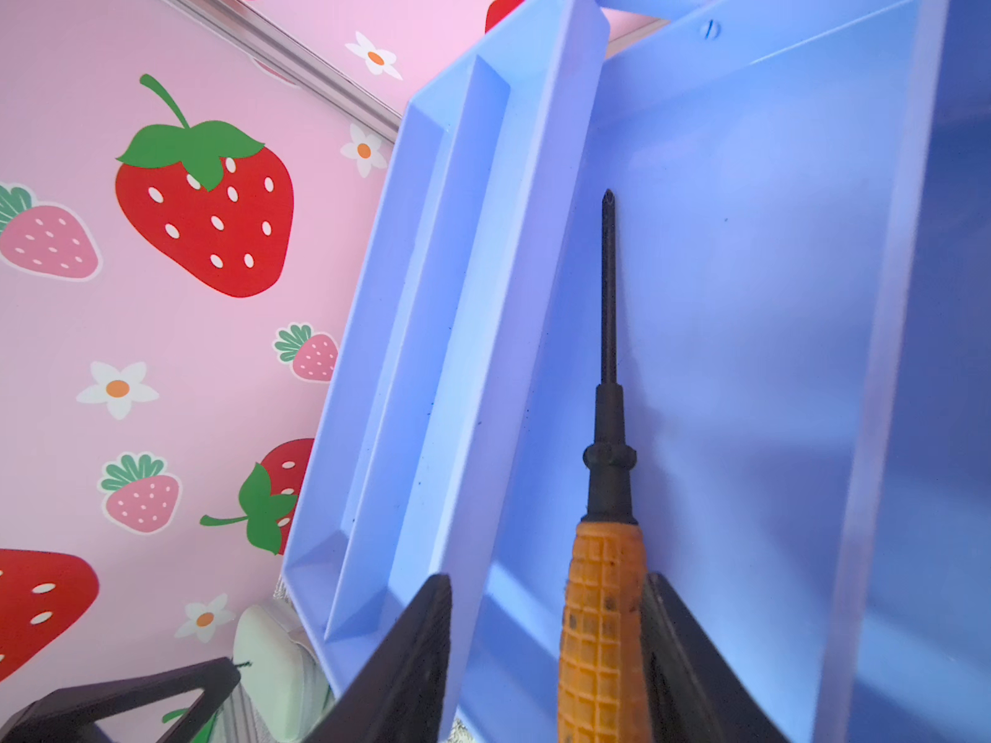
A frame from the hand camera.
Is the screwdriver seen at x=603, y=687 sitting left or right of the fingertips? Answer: right
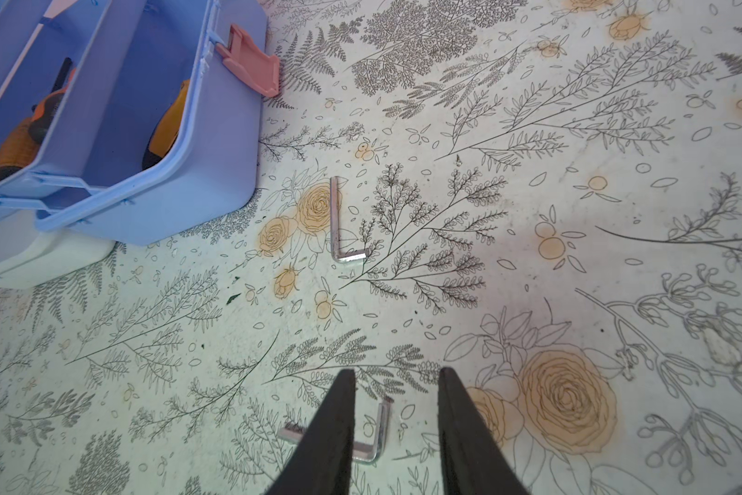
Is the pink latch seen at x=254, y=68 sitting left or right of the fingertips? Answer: left
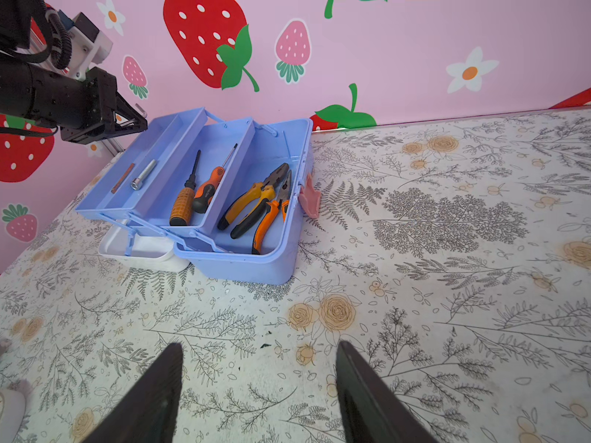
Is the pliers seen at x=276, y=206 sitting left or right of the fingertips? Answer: right
